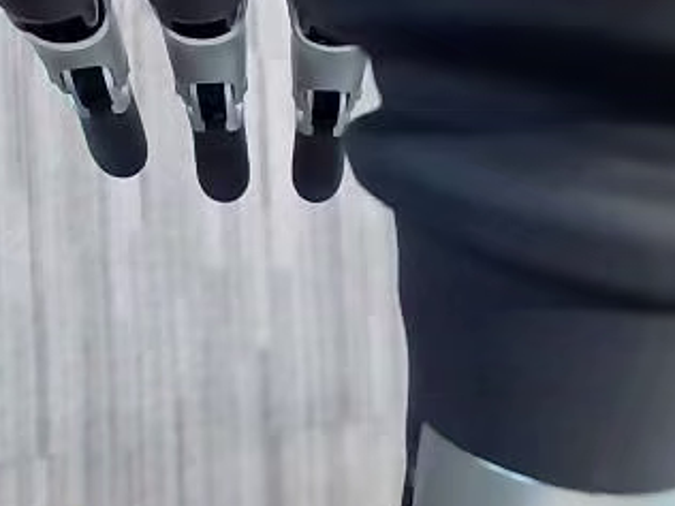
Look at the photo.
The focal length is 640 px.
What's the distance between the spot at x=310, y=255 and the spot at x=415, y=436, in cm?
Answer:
Estimated: 72.8cm.
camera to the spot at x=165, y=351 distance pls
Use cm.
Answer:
Its depth is about 66.3cm.
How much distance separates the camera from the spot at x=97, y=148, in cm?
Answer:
About 17.8cm from the camera.
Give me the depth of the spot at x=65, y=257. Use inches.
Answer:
Around 24.0in.
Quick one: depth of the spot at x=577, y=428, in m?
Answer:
0.062m or so.
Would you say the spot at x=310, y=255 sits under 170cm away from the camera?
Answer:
Yes.
